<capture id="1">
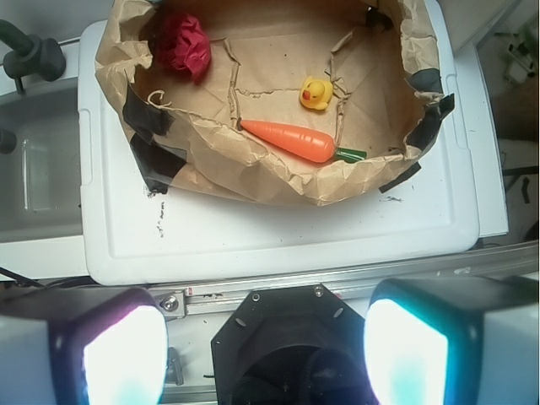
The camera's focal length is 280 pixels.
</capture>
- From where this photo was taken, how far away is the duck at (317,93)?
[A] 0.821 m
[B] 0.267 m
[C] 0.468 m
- B
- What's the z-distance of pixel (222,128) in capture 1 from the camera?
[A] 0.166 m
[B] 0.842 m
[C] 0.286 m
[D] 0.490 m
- A
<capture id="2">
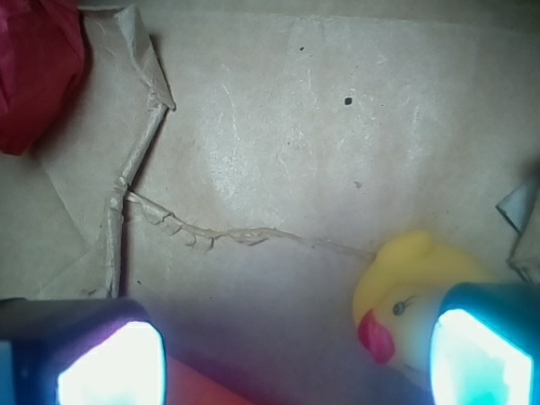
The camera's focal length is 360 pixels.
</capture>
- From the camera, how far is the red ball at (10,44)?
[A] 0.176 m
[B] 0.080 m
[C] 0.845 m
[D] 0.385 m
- B
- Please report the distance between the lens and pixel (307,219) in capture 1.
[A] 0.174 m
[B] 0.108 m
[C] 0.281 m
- C
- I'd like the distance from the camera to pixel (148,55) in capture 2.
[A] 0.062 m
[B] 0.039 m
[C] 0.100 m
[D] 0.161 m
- C
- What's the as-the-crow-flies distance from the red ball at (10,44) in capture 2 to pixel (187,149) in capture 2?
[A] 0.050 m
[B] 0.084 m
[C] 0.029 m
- A
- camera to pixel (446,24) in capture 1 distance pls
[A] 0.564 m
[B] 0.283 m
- B
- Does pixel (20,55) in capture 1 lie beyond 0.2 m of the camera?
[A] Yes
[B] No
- A
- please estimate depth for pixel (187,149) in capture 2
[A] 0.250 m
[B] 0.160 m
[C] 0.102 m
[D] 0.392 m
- C
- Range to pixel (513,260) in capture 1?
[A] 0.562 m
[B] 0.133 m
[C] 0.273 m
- C
